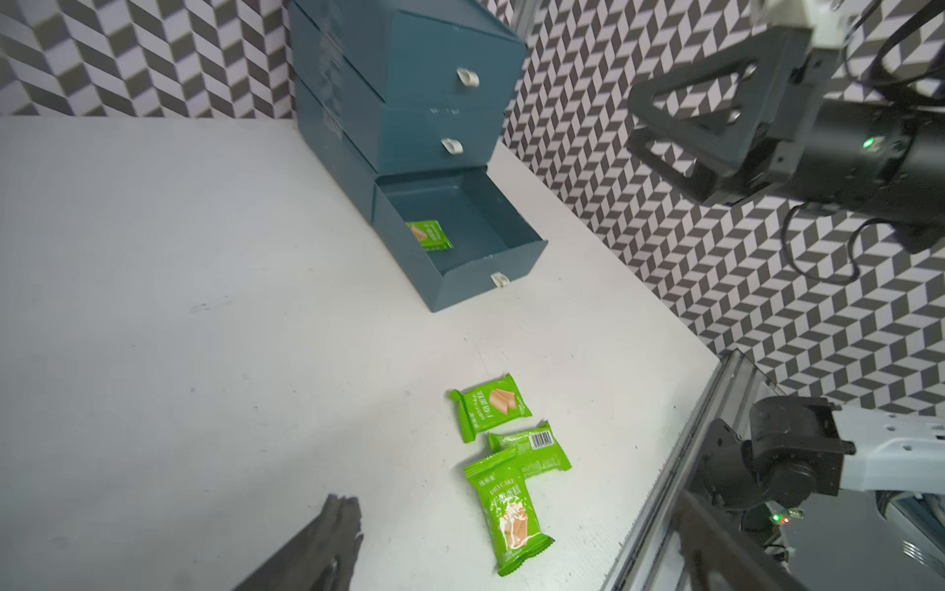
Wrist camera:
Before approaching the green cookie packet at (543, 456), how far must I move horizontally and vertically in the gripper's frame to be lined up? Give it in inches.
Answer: 1.8 inches right; 7.6 inches down
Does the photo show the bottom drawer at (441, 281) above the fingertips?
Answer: yes
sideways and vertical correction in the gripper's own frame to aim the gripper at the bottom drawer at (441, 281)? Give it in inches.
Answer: 2.6 inches left; 2.1 inches down
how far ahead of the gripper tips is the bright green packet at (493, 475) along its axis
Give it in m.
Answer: 0.151 meters
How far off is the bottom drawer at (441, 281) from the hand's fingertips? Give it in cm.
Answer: 30.9 centimeters
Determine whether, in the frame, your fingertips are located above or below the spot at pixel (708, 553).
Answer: above
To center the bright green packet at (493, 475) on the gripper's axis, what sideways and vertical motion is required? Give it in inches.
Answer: 0.2 inches left; 6.9 inches down
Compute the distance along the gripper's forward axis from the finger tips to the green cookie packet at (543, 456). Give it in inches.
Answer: 7.3 inches
